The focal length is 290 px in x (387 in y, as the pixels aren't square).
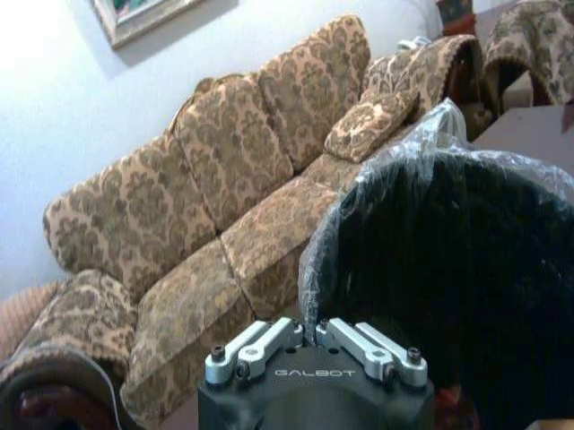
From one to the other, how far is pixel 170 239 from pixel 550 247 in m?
1.630

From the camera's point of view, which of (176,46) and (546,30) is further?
(176,46)

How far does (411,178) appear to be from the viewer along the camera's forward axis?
0.910 ft

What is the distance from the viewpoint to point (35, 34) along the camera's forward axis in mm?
1552

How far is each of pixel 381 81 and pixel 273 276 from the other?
1.154 meters

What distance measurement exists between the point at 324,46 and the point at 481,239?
1781 mm

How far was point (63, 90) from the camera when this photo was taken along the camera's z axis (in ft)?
5.350

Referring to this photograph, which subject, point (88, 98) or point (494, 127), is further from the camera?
point (88, 98)

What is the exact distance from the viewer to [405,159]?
274 millimetres

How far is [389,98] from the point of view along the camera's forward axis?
156.7 cm

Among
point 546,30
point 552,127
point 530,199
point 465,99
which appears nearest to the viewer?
point 530,199

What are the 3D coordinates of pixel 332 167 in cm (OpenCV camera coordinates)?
(23.0, -21.0, 161.4)

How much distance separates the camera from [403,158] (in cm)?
27.4

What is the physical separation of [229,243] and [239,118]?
0.578 meters

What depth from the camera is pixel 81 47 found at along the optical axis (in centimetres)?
163.4

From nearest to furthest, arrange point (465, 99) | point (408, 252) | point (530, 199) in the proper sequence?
point (530, 199), point (408, 252), point (465, 99)

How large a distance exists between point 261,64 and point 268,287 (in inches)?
51.71

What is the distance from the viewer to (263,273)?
1206mm

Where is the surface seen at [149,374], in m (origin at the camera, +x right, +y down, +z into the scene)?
(-0.540, 0.449, 1.105)

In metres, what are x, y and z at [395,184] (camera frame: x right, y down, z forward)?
(0.100, -0.023, 0.278)

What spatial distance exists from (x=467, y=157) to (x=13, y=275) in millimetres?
2268

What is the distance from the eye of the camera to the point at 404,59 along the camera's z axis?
1.637m

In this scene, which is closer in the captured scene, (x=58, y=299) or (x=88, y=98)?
(x=58, y=299)
